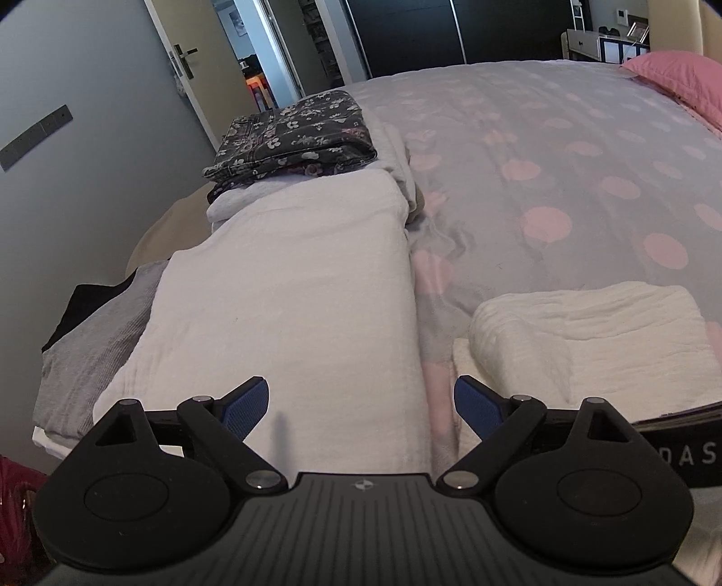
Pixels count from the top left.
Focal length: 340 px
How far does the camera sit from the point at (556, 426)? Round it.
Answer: Maybe 8 centimetres.
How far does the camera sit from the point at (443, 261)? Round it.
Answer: Maybe 39 centimetres.
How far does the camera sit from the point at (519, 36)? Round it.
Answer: Maybe 165 centimetres.
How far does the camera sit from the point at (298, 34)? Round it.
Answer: Maybe 299 centimetres.
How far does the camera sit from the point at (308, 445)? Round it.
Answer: Maybe 16 centimetres.
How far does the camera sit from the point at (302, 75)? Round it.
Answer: Maybe 313 centimetres.
